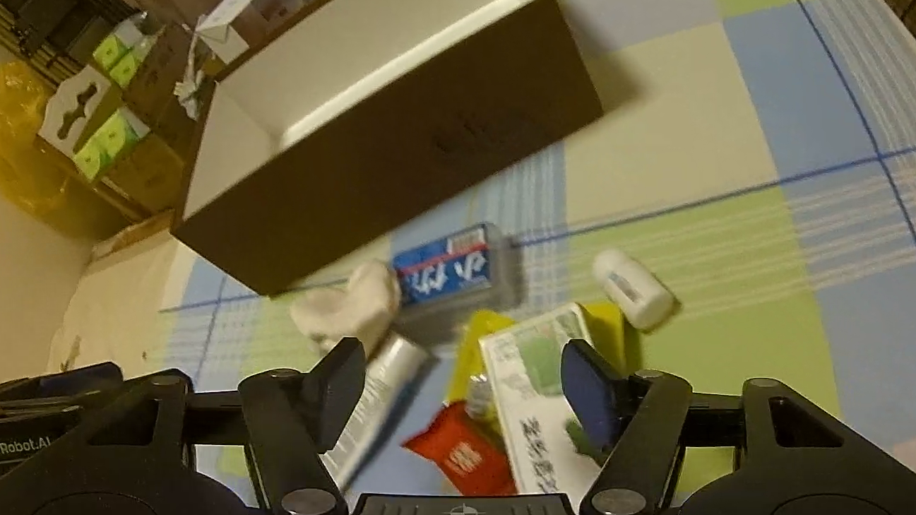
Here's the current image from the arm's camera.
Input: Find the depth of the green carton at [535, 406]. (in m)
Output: Approximately 0.241 m.
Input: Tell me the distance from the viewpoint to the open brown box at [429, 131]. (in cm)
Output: 36.3 cm.
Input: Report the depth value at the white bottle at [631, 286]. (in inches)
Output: Estimated at 10.9 in.
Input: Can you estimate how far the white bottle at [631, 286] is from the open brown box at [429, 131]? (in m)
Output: Around 0.174 m.
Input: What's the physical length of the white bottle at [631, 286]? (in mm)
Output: 55 mm.
